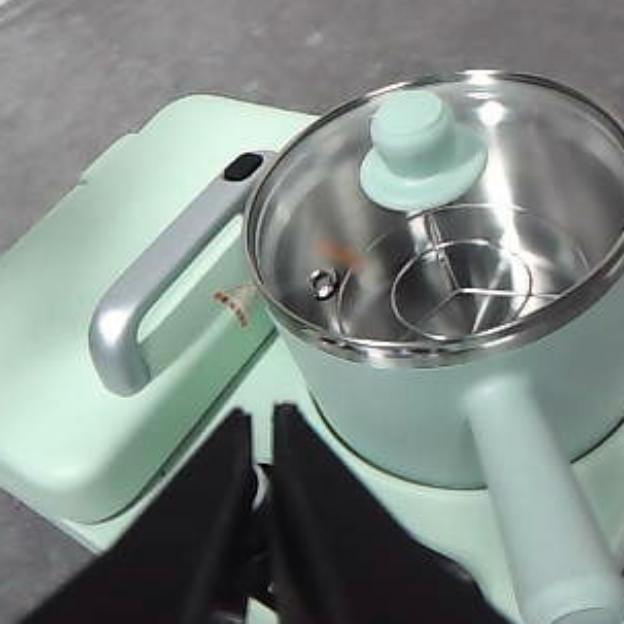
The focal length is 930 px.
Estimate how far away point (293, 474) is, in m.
0.100
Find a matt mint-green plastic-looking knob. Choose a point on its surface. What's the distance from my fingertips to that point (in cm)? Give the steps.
Where the fingertips would meet: at (264, 438), depth ≈ 12.3 cm
Matt mint-green plastic-looking knob: at (427, 157), depth ≈ 33.6 cm
Forward = object depth - fingertip depth = 33.6 - 12.3 = 21.3 cm
Right of the fingertips ≈ 6.1 cm
Down from the fingertips ≈ -5.1 cm
Total distance = √(forward² + right² + down²) = √(21.3² + 6.1² + (-5.1)²) = 22.7 cm
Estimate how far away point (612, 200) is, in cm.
35.0
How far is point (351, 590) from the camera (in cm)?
7.8
